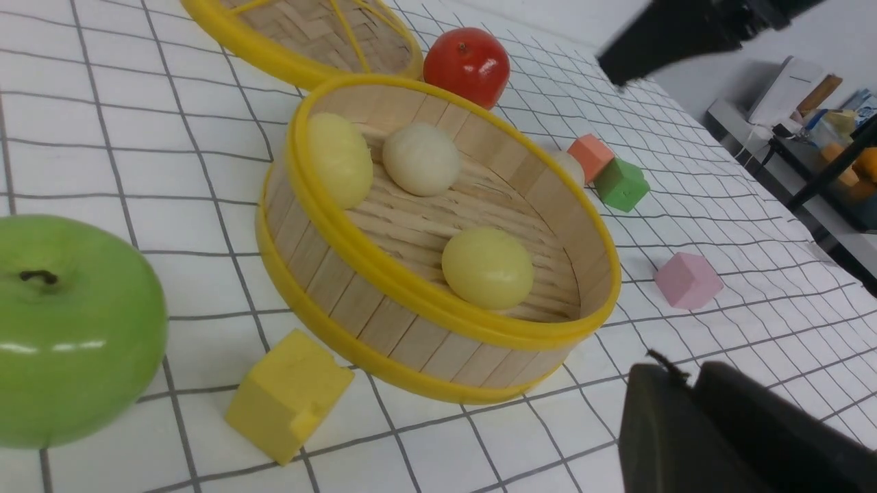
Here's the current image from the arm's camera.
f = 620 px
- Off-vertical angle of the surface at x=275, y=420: 2°
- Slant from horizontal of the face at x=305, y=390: 2°
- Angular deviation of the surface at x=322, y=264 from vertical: 2°
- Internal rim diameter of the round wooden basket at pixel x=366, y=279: 20.8 cm
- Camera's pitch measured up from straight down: 54°
